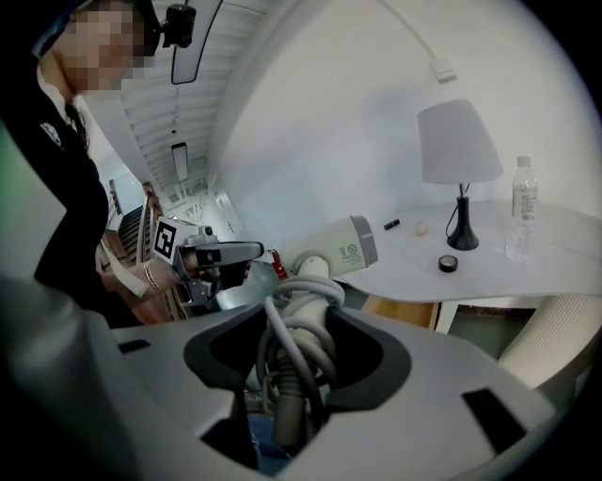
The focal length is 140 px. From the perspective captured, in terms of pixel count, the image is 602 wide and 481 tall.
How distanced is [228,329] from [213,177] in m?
3.450

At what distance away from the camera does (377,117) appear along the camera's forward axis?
51.7cm

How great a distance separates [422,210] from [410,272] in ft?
1.427

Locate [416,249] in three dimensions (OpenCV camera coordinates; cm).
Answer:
(35.6, 3.9, 37.0)

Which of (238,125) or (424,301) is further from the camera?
(238,125)

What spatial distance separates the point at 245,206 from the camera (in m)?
2.080

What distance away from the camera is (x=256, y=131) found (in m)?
1.132

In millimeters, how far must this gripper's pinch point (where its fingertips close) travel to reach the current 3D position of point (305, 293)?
13

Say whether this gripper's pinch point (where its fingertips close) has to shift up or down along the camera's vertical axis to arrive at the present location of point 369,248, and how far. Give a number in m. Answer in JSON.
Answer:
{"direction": "up", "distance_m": 0.040}

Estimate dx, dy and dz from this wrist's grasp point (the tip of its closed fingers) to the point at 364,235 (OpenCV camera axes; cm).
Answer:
(7.6, -5.5, 4.2)

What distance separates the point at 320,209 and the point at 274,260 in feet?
3.507

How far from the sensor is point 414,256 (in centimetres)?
35.1

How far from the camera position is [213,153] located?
2103 mm

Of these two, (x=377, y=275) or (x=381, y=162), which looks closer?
(x=377, y=275)

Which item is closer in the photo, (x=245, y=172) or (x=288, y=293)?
(x=288, y=293)

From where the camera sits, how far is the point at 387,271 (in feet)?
1.160

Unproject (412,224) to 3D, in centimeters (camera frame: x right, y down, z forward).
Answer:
(45.8, -5.3, 49.8)

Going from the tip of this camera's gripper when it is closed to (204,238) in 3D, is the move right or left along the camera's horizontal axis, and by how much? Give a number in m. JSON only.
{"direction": "left", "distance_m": 0.164}

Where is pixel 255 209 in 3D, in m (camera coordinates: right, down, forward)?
(-0.630, -0.381, 1.871)

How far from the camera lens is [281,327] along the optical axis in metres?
0.081

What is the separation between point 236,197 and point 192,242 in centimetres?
227.3

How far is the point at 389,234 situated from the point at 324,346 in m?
0.556

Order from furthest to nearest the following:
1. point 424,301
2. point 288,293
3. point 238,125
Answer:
point 238,125 → point 424,301 → point 288,293

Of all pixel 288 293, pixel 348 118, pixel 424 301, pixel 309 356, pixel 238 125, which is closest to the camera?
pixel 309 356

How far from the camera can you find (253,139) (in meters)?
1.220

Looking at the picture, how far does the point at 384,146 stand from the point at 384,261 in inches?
22.63

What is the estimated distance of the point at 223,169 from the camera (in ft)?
6.780
